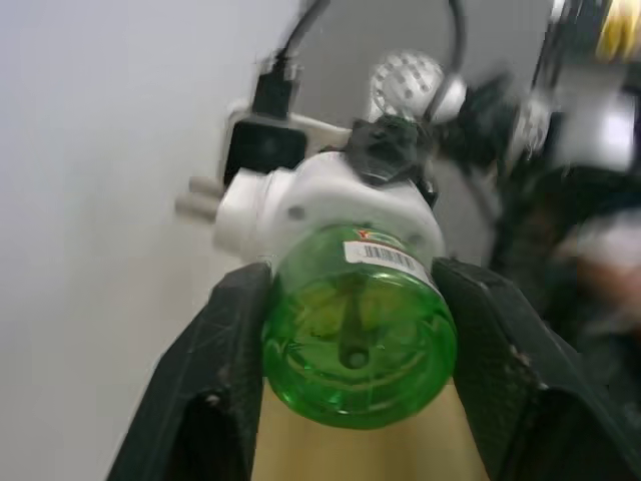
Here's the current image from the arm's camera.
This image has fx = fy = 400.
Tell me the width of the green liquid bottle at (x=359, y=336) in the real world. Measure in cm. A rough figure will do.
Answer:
4 cm wide.
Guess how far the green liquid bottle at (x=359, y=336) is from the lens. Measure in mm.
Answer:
About 79 mm.
